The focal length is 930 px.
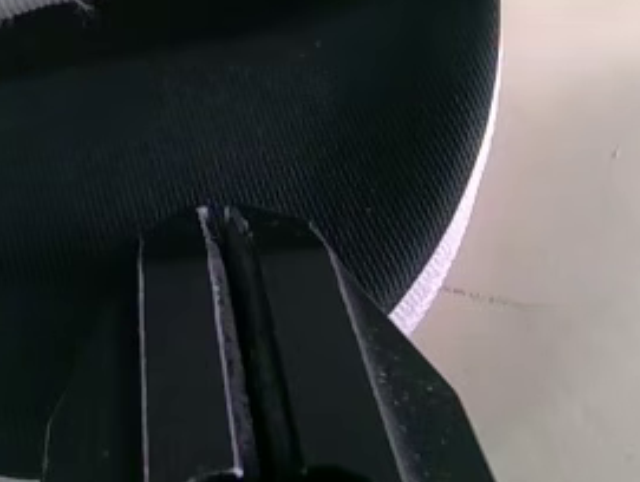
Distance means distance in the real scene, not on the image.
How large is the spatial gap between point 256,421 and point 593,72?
2.82 inches

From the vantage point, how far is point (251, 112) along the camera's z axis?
0.357 ft

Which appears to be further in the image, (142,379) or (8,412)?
(8,412)

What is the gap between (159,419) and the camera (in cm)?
6.4

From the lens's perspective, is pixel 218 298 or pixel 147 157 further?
pixel 147 157

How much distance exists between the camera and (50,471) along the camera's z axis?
6.3cm

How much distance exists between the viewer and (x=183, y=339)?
7.0 cm

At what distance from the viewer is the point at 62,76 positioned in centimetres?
10.6

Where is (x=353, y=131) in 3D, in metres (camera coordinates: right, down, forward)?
(0.004, -0.013, 0.110)

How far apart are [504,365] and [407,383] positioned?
0.04m

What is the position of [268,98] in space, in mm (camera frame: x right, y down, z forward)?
(-6, -17, 109)

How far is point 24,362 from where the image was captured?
0.10m

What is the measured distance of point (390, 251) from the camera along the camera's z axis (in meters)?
0.11

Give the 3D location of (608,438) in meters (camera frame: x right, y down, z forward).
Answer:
(0.030, 0.021, 0.105)

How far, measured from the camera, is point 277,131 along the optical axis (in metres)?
0.11

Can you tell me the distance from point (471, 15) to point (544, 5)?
0.035ft

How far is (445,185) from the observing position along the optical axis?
4.33 inches

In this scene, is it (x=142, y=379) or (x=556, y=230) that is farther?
(x=556, y=230)

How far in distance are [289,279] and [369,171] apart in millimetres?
34

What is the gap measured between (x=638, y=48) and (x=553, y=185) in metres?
0.02
